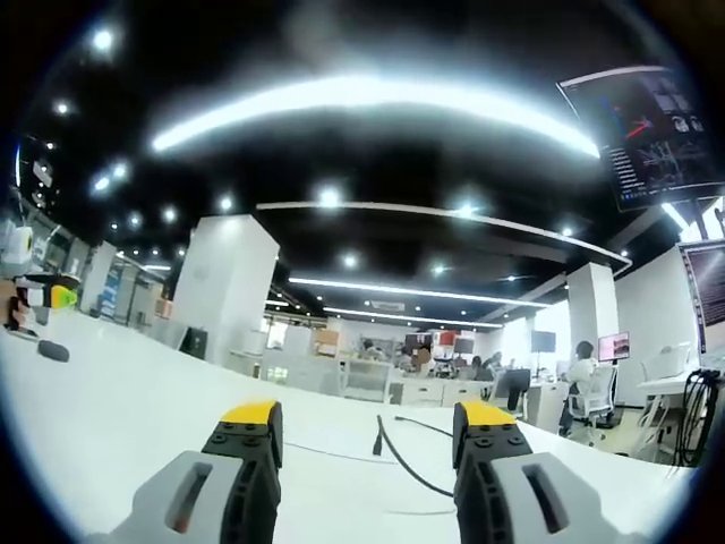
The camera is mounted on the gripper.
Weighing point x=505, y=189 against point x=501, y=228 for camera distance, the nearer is point x=505, y=189.
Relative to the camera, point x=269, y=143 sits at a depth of two hundred eighteen centimetres.
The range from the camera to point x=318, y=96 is one hundred twenty-four centimetres.
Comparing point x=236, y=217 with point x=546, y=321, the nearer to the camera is point x=236, y=217.
